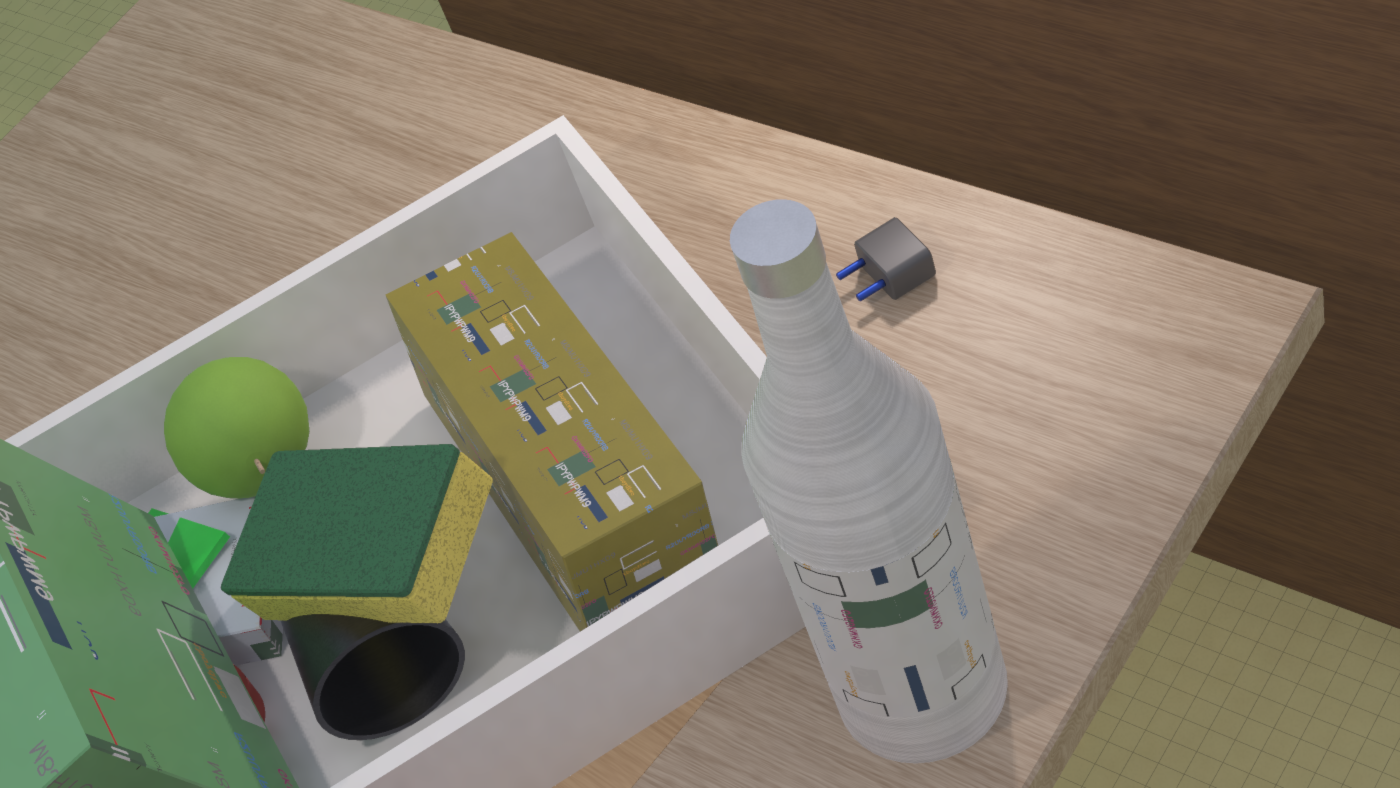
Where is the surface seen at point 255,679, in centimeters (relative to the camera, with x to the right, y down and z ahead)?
(-21.4, 13.8, 105.9)

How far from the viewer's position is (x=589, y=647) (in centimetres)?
93.4

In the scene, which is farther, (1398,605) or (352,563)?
(1398,605)

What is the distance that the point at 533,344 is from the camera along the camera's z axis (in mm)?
1043

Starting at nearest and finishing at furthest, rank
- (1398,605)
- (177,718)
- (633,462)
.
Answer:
(177,718) < (633,462) < (1398,605)

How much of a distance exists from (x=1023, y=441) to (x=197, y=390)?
0.399 m

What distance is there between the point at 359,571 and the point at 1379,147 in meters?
0.634

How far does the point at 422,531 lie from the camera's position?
0.944m

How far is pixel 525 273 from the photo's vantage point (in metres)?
1.076

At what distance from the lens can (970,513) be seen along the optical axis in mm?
1020

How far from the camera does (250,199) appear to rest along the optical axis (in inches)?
50.49

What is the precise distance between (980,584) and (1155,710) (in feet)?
2.497

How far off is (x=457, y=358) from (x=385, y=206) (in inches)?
9.17

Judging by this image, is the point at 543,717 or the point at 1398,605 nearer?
the point at 543,717

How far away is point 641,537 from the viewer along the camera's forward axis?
972 millimetres

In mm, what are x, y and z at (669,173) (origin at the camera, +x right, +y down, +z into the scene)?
(-17, -121, 1210)

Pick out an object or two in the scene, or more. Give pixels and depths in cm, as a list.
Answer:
- box (552, 429): 100.5 cm
- plug (891, 260): 110.2 cm

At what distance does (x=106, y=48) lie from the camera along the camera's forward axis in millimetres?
1408
